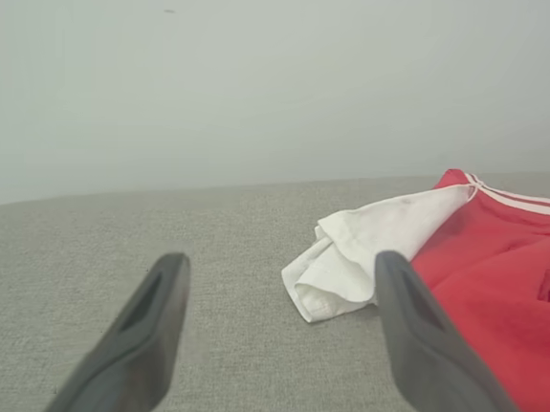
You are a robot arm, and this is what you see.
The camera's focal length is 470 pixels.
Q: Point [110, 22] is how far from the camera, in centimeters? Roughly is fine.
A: 62 centimeters.
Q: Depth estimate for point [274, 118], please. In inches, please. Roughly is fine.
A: 26 inches.
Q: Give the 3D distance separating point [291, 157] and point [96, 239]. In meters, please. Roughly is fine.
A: 0.35 meters.
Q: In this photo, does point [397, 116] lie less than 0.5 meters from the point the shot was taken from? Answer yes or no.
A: No.
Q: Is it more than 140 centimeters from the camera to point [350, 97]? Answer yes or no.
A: No.
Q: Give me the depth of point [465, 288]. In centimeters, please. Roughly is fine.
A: 25 centimeters.
